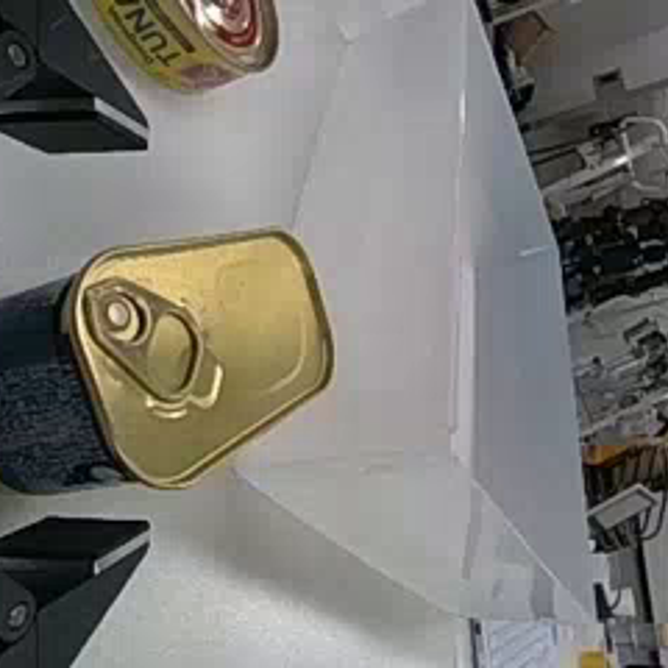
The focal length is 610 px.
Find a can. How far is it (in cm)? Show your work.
Pixel: (121, 371)
Edges: (98, 258), (191, 479)
Size in pixels = √((191 - 98)² + (479 - 258)²) = 240 px
True size ≈ 5.4 cm
Depth = focal length · true size / size in pixels = 610 · 5.4 / 240 = 13.7 cm
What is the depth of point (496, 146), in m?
0.48
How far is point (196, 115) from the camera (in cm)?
24.5
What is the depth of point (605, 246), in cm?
290.1
